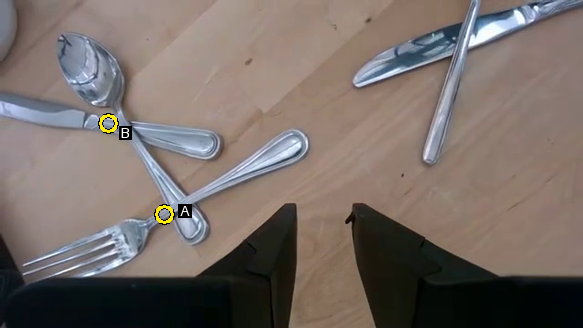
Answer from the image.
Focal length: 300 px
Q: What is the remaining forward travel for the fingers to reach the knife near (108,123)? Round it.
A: Approx. 11 centimetres.
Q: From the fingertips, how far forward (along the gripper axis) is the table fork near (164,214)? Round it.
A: Approx. 8 centimetres.
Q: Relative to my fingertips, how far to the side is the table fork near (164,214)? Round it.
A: 10 centimetres to the left.
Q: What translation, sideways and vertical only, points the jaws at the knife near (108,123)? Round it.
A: 15 centimetres to the left, 1 centimetre up.
